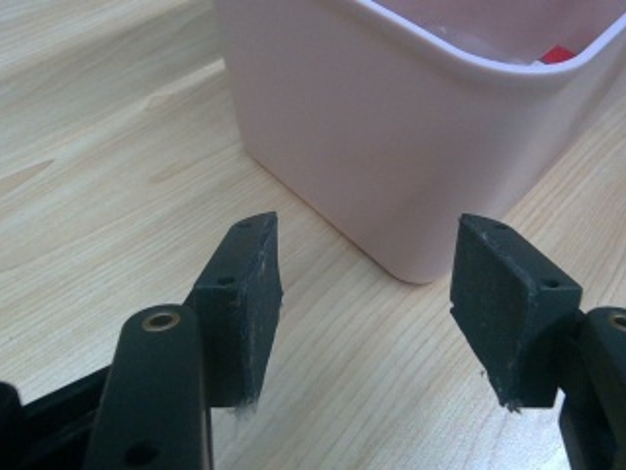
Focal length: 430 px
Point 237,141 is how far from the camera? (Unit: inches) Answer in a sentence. Measured from the camera, point 237,141 is 10.3 inches away.
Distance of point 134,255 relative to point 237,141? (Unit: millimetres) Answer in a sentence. The direct distance between point 237,141 and point 134,255 works out to 92 millimetres.
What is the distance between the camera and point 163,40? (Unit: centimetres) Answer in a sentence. The camera sees point 163,40 at a depth of 31.8 centimetres.
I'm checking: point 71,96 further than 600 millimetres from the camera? No
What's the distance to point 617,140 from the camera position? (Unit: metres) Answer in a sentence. From where the picture was taken, point 617,140 is about 0.268 metres away.
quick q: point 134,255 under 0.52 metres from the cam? Yes
